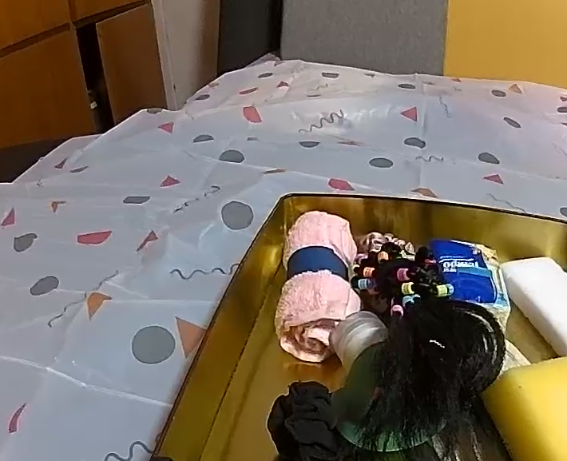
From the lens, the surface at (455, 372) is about 20 cm away.
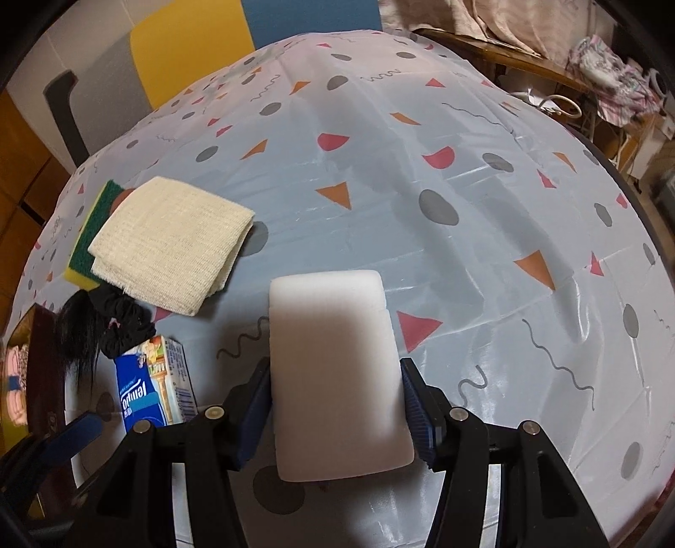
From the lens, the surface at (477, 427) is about 7 cm away.
